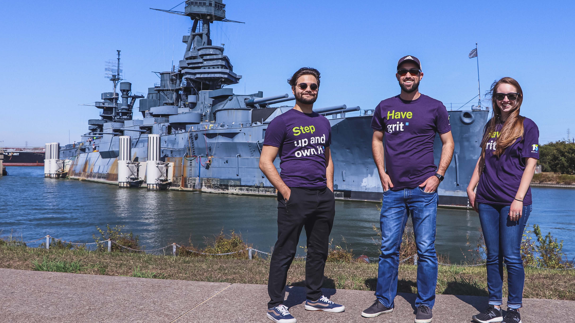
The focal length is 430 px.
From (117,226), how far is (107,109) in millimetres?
55978

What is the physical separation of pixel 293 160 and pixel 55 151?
66.2 meters

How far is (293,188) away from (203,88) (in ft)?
126

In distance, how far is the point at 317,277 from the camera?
332 centimetres

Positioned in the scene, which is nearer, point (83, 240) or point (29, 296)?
point (29, 296)

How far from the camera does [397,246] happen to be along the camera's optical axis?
3.37 metres

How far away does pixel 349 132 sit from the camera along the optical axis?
83.9ft

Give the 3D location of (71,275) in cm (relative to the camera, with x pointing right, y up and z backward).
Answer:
(-201, -106, -399)

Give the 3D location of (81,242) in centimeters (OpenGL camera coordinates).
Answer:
(-695, -272, -1450)

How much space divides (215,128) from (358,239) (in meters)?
21.3

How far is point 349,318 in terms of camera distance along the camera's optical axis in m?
2.92

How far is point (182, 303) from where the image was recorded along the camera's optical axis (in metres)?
3.11

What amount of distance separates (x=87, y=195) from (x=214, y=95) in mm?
12981

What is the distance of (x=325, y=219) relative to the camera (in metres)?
3.35

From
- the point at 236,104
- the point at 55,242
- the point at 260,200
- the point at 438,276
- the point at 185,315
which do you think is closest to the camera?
the point at 185,315

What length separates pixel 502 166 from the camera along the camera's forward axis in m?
3.21

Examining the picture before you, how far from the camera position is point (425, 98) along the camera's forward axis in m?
3.44

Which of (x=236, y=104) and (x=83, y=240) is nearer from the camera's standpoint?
(x=83, y=240)

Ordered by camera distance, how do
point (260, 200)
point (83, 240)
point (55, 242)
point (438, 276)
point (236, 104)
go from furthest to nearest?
point (236, 104), point (260, 200), point (83, 240), point (55, 242), point (438, 276)

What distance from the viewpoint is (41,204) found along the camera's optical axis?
26453mm

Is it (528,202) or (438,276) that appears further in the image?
(438,276)

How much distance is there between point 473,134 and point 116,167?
36.8 m

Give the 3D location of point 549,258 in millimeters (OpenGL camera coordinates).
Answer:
(4676, -1744, -7833)
